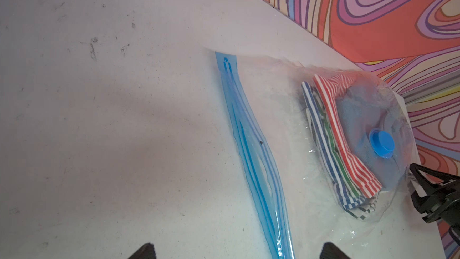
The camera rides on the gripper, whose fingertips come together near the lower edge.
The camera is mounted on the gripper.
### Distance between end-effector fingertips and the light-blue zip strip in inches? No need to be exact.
6 inches

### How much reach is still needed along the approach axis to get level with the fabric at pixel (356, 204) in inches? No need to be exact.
6 inches

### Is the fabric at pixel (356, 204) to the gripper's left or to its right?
right

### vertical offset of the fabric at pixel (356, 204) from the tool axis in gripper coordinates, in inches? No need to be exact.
4 inches down

